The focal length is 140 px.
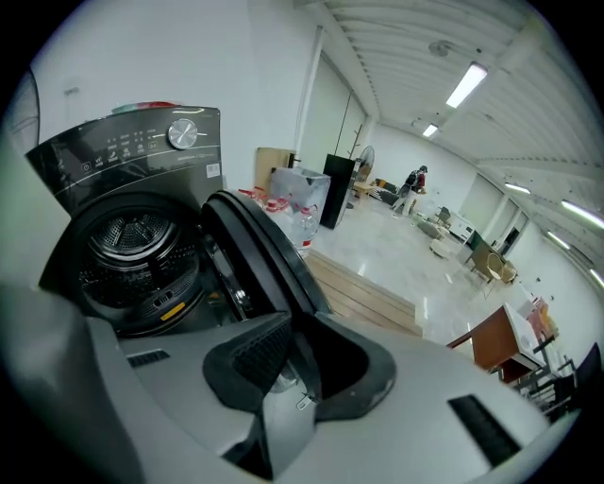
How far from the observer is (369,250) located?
74.73 inches

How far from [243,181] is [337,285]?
1.233 m

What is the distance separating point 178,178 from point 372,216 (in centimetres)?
339.5

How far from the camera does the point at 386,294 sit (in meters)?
1.228

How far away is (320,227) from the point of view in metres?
2.111

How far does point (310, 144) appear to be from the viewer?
1.993 m

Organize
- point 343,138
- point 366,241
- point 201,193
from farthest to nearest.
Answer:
point 343,138, point 366,241, point 201,193

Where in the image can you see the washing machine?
(142, 151)

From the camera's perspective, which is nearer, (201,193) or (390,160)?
(201,193)

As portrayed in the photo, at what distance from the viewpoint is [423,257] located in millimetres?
2091

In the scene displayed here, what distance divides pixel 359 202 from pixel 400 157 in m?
2.482

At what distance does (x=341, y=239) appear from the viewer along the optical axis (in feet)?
6.400

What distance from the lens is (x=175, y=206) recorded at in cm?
26.0

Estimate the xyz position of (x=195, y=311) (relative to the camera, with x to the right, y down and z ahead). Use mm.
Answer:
(-403, 259, 436)

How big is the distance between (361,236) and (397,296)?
3.665 ft

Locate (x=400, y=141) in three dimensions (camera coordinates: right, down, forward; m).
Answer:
(3.220, -3.332, 3.535)

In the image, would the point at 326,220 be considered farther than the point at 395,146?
No

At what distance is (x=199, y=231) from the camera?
0.344m

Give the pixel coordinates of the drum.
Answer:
(131,247)
